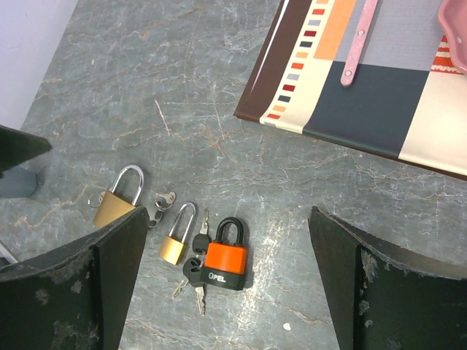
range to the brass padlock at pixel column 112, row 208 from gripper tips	292 mm
